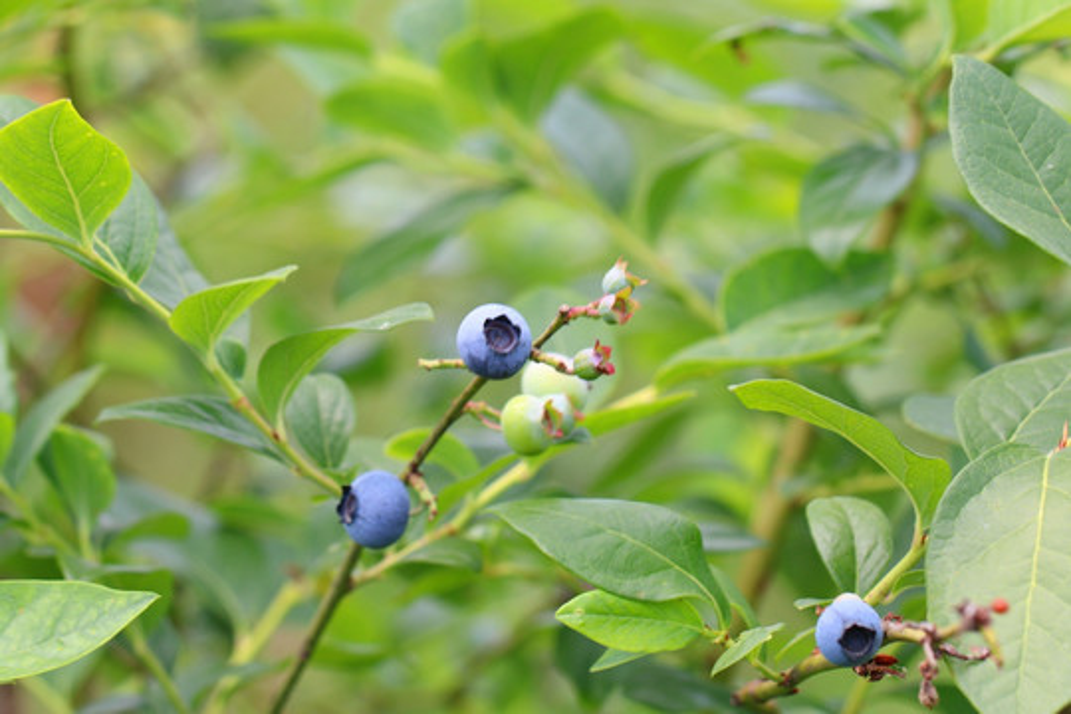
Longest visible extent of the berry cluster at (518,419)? Approximately 67 millimeters.
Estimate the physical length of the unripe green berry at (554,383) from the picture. Approximately 12 millimeters.
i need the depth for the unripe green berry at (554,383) Approximately 312 millimeters.
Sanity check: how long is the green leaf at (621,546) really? Approximately 43 millimeters.
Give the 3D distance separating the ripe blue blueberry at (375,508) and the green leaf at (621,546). Approximately 43 millimeters.
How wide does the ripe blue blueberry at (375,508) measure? Approximately 13 millimeters.
